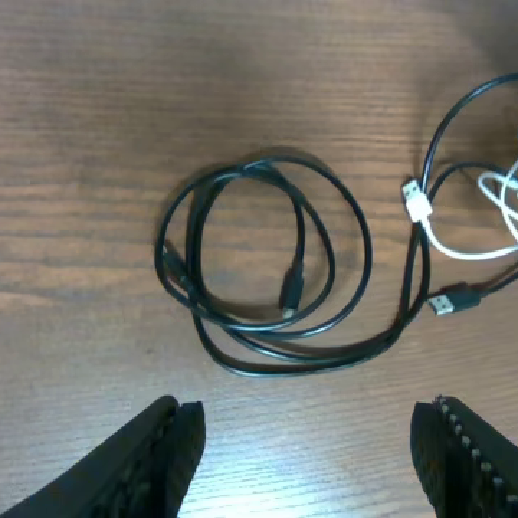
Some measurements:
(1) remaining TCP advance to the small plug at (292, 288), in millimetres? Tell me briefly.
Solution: 182mm from the fingertips.
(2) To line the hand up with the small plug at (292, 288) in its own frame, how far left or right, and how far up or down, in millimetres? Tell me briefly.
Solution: It's 10mm to the left and 72mm down.
